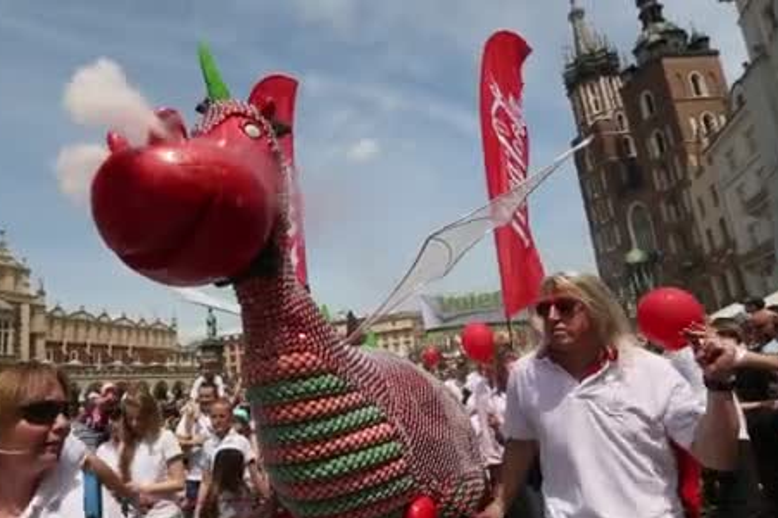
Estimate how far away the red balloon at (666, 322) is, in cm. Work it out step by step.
Edge pixels: (635, 317), (706, 317)
Actual span: about 29.0 cm
Apparent span = 706 - 635 = 71 px
Focal length: about 580 px
Distance = focal length * actual span / apparent span = 580 * 29.0 / 71 = 236.9 cm
